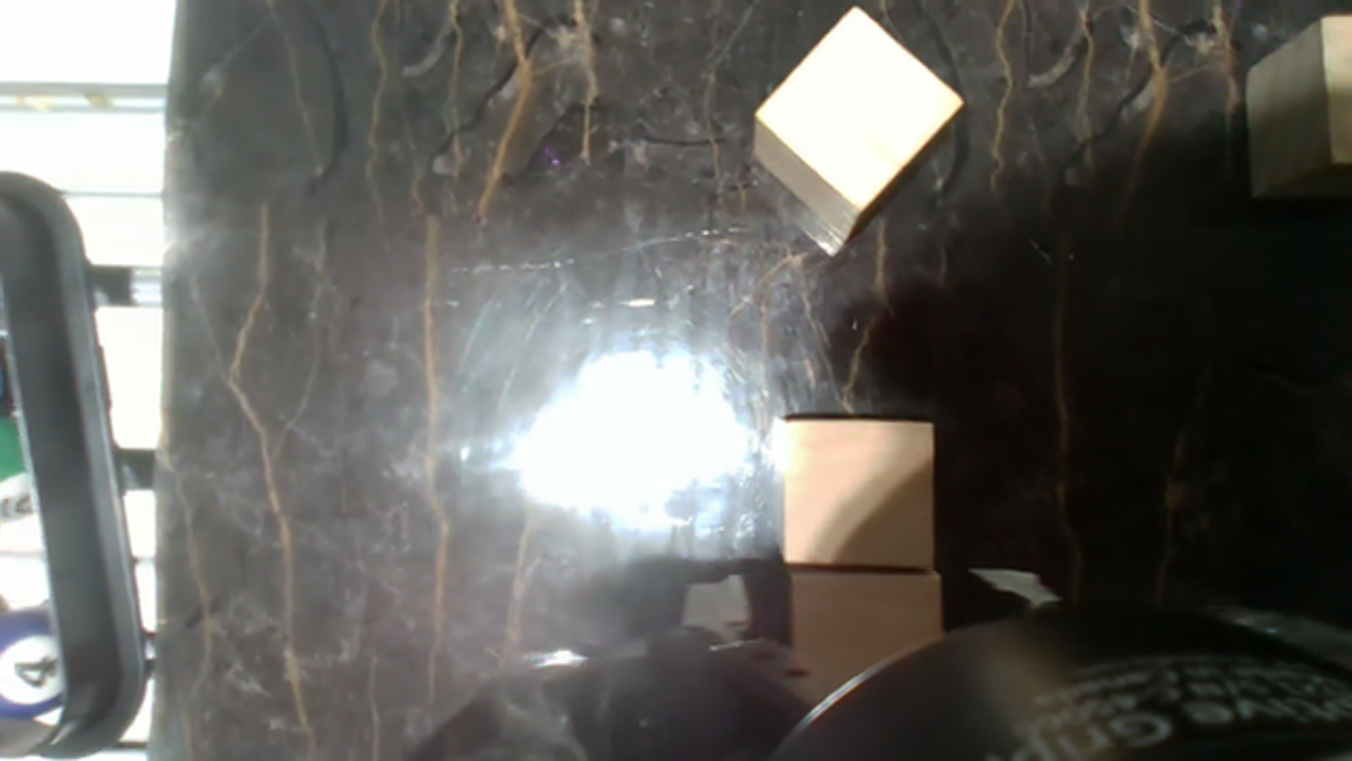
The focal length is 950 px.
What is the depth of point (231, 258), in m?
0.231
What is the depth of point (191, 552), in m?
0.231
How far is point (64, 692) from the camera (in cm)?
21.9
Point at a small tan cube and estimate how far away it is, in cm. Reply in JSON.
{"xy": [860, 104], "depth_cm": 19.3}
